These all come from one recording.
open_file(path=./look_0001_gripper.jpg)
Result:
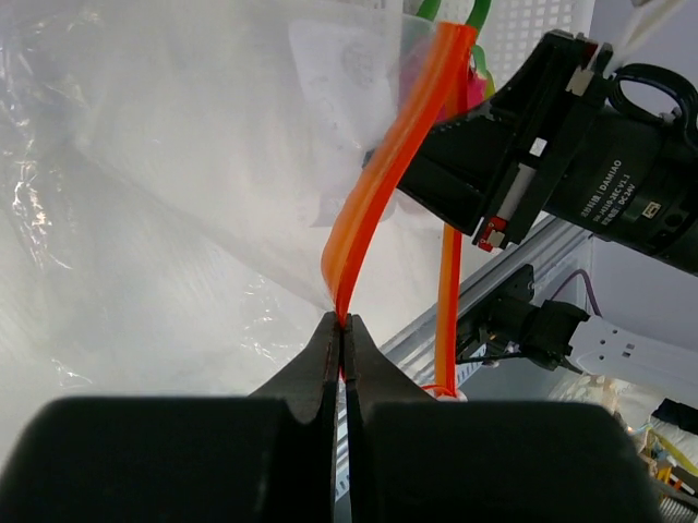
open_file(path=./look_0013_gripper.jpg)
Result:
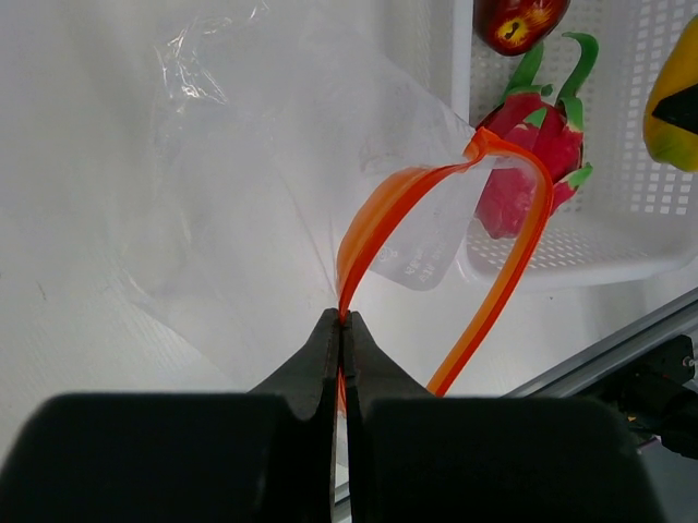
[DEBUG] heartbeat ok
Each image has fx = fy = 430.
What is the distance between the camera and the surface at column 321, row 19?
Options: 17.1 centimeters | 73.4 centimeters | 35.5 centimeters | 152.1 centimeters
35.5 centimeters
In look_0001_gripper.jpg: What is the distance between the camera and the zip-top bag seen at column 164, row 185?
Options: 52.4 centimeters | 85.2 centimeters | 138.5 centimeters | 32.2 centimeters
32.2 centimeters
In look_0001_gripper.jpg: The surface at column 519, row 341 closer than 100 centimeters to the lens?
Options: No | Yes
Yes
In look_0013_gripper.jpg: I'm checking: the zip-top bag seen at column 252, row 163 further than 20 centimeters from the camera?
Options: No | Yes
Yes
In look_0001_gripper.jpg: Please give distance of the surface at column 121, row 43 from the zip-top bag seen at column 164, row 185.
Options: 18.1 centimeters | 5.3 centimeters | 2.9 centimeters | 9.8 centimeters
9.8 centimeters
